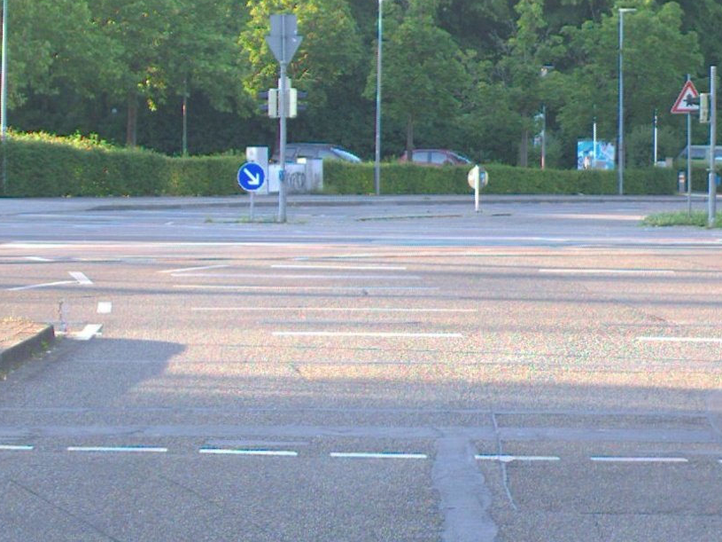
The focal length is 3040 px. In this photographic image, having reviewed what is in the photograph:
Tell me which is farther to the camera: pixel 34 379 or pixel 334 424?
pixel 34 379

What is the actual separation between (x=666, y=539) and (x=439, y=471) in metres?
2.50

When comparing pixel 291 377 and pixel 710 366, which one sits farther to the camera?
pixel 710 366

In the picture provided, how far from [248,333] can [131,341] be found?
53.9 inches

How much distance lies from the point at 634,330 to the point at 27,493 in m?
12.6

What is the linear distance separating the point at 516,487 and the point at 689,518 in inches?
47.8

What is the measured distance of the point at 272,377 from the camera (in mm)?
20899

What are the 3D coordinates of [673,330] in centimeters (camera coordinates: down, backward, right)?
(51, -2609, 270)

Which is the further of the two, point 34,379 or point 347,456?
point 34,379

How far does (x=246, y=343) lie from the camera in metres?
24.2

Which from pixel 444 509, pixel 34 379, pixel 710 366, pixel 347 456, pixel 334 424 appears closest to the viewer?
pixel 444 509

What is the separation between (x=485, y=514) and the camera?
539 inches

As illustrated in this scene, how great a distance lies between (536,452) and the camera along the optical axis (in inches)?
644

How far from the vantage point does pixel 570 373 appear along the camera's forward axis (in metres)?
22.0

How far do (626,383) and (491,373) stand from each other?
117 centimetres

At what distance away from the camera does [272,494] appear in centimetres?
1431

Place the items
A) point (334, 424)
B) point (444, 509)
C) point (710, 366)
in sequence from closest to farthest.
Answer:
point (444, 509) < point (334, 424) < point (710, 366)

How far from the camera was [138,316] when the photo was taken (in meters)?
27.2

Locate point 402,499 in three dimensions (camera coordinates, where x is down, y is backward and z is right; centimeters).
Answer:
(105, -1416, 19)

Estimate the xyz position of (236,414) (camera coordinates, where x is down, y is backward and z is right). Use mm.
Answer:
(842, -17987, -738)

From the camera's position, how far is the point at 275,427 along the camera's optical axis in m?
17.3

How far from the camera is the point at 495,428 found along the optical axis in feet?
57.8

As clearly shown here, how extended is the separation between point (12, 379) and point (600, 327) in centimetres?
769
